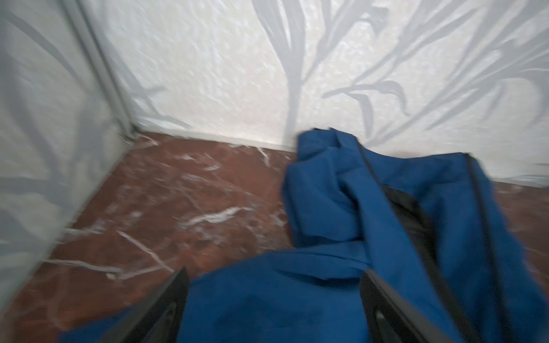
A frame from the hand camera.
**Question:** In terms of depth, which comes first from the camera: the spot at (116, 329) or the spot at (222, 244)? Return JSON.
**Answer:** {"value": "spot at (116, 329)"}

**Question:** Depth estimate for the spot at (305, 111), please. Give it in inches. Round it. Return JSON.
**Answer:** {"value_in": 18}

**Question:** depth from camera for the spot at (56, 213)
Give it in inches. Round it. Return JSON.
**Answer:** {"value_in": 13}

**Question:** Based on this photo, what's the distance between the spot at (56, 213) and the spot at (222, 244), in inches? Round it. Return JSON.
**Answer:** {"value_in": 12}

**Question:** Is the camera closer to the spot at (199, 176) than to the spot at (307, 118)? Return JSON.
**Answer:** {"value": true}

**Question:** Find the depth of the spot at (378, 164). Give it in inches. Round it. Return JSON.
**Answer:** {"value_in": 17}

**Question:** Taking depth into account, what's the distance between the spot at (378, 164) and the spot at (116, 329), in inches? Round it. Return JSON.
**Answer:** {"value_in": 19}

